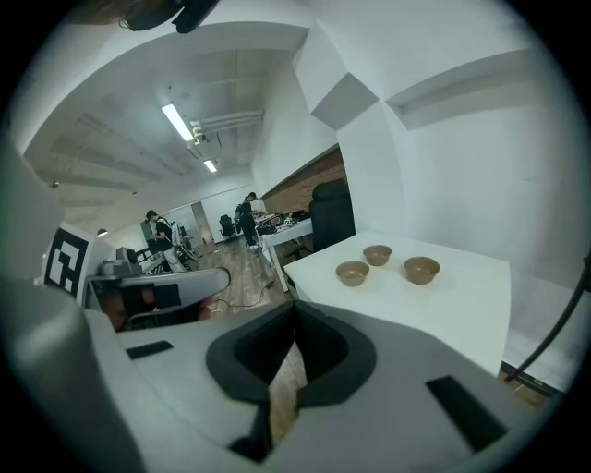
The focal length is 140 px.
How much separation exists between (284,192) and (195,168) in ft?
12.689

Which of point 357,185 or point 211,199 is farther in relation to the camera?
point 211,199

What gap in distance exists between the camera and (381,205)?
0.715 m

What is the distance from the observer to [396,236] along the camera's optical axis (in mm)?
677

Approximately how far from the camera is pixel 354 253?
64.9 centimetres

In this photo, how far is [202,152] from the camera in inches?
110.65

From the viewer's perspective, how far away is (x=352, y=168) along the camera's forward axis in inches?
32.61

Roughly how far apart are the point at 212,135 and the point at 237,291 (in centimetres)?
326.6

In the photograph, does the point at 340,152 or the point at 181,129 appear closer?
the point at 340,152

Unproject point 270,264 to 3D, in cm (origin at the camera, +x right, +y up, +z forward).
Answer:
(-46.4, -56.6, 255.2)

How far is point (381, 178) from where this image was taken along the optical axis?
0.652m

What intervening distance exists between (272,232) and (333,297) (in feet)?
4.185

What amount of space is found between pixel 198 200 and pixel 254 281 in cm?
410.3

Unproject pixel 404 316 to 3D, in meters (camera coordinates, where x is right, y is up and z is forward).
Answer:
(0.273, -0.204, 0.263)

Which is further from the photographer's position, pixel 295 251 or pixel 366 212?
pixel 295 251

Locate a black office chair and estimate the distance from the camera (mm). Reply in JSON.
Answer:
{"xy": [332, 213], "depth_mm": 1220}

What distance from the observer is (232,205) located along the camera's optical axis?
4738 millimetres

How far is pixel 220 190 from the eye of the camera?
14.897 ft
